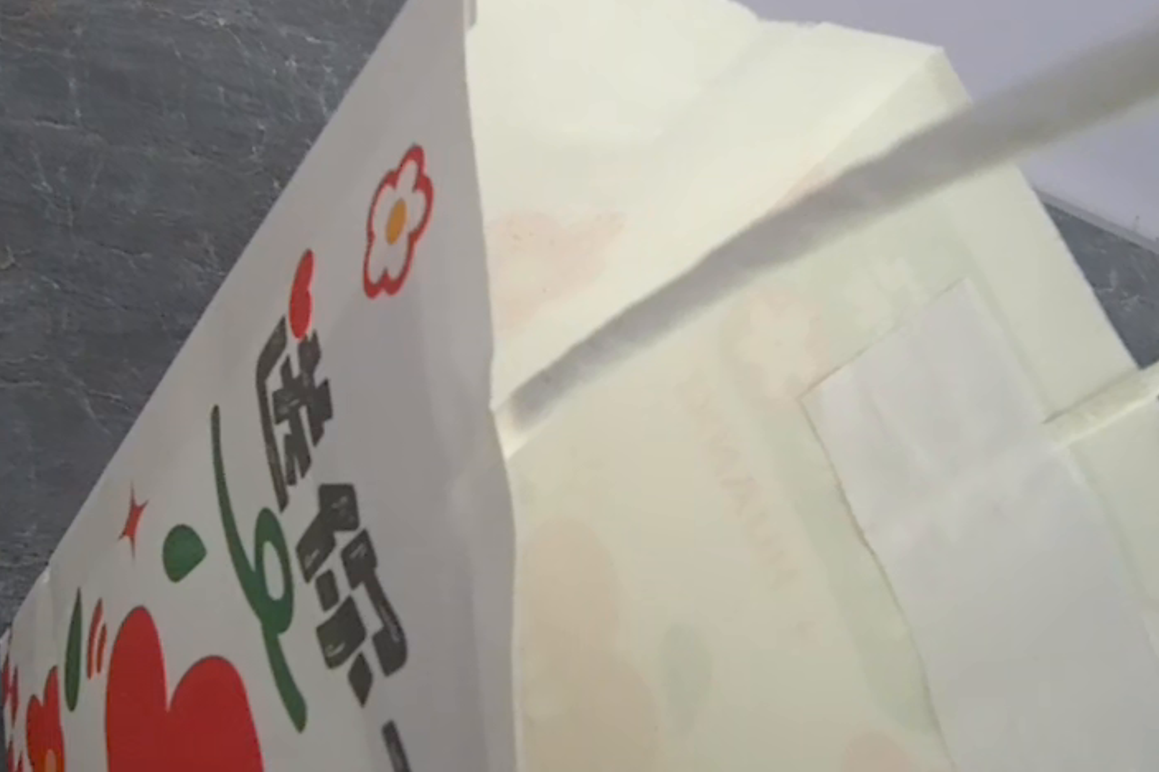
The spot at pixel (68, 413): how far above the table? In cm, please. ~0.0cm.
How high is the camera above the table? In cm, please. ~35.8cm.
